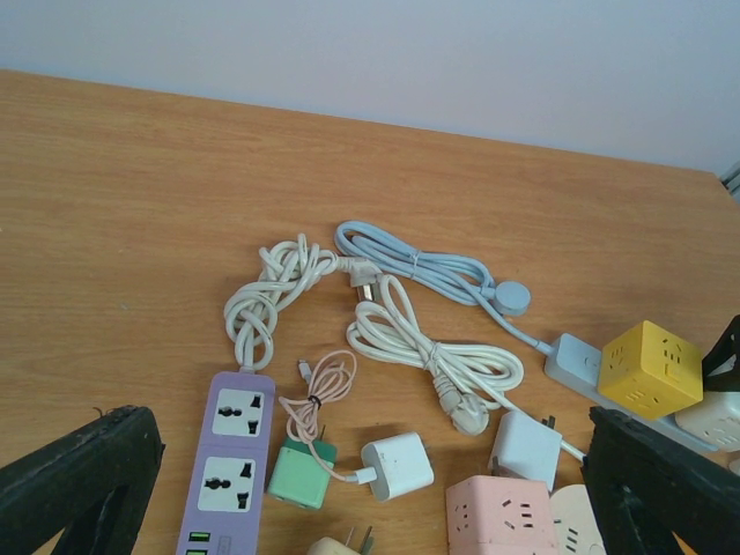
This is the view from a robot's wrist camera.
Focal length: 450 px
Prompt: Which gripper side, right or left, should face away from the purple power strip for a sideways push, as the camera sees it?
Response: Right

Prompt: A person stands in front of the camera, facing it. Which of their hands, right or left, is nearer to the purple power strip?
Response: Right

